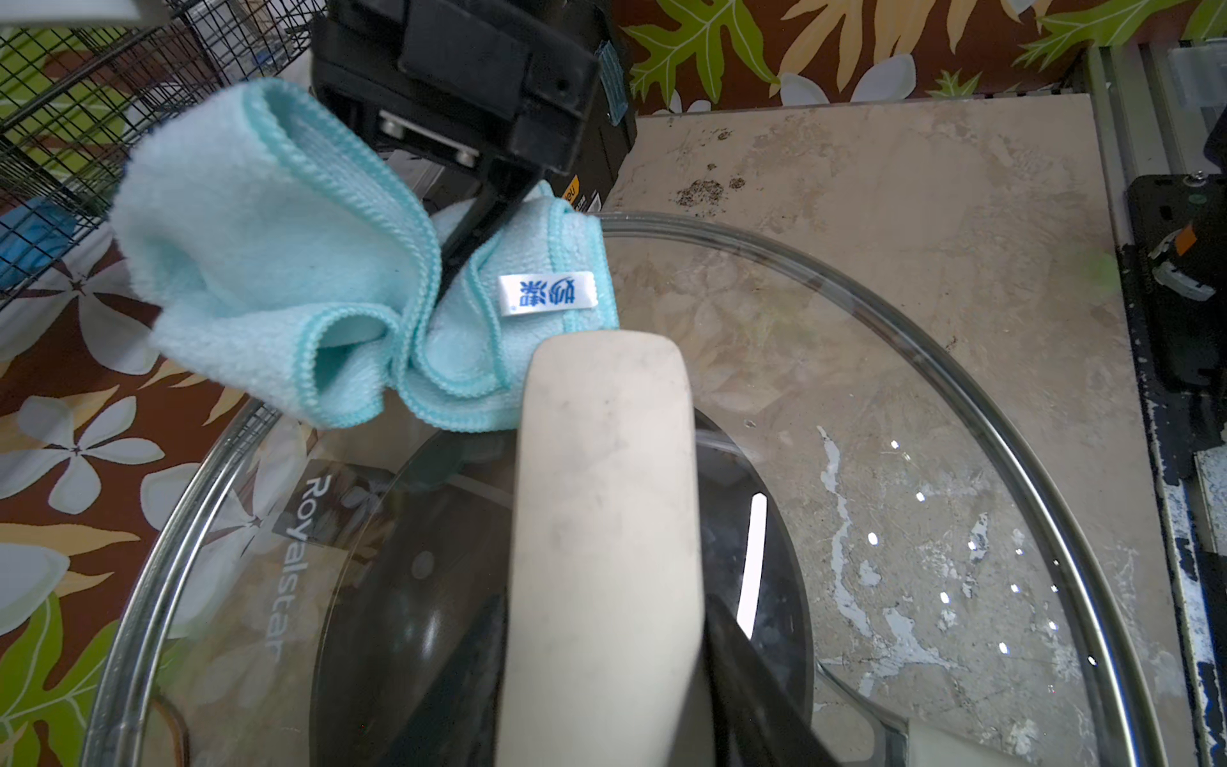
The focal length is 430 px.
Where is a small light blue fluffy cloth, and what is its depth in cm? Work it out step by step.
Location: (278, 241)
Edges: (303, 420), (398, 179)
Size in pixels = √((398 - 303)² + (420 - 179)²) = 259 px
True size ≈ 6.6 cm
Distance = focal length · true size / size in pixels = 430 · 6.6 / 259 = 11.0 cm
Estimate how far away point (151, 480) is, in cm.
40.7
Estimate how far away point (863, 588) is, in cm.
29.5
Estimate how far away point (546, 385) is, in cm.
9.6
